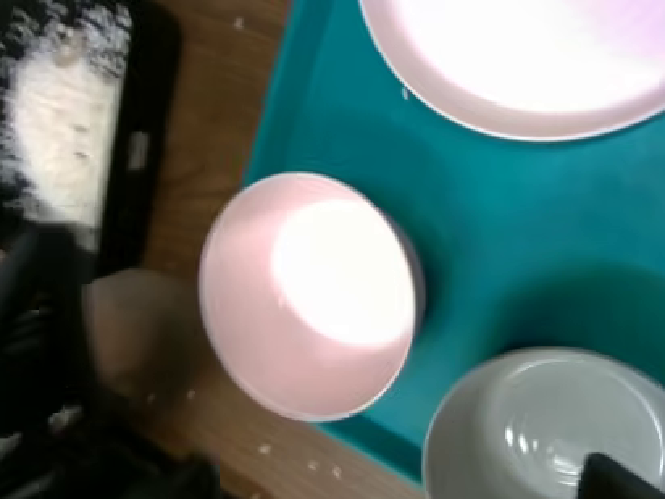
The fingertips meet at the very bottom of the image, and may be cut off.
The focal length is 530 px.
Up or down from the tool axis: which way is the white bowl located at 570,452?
down
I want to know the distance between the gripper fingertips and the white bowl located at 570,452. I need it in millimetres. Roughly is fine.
roughly 188 mm
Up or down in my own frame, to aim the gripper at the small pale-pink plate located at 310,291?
down
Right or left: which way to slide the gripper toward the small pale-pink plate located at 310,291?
left
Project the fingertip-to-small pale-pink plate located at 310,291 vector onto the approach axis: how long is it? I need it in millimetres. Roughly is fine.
roughly 201 mm
